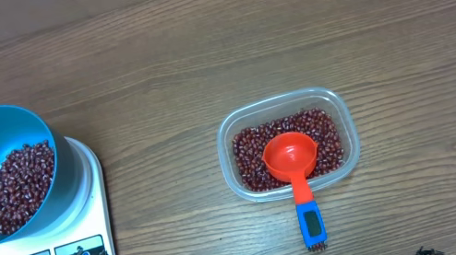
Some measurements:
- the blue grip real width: 0.9 in
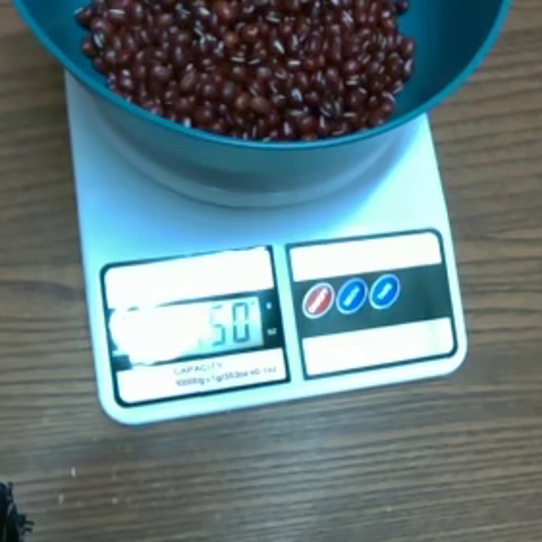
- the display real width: 0.8 in
